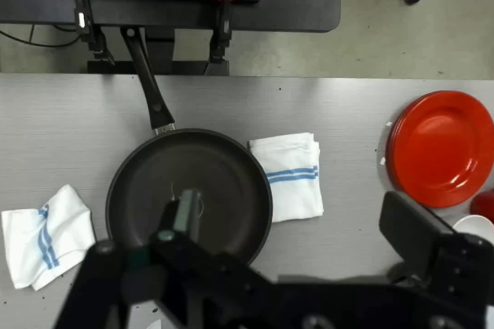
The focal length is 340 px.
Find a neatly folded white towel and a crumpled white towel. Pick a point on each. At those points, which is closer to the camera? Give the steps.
Neatly folded white towel: pixel (291, 192), depth ~ 69.4 cm
Crumpled white towel: pixel (64, 228), depth ~ 62.7 cm
Comparison: 62.7 < 69.4
Closer to the camera: crumpled white towel
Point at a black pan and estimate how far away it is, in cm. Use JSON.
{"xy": [195, 169], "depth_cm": 66.7}
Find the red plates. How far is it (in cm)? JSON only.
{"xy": [444, 145], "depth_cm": 74.2}
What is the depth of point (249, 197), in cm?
66.8
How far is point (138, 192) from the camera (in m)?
0.653
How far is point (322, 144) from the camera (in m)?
0.714
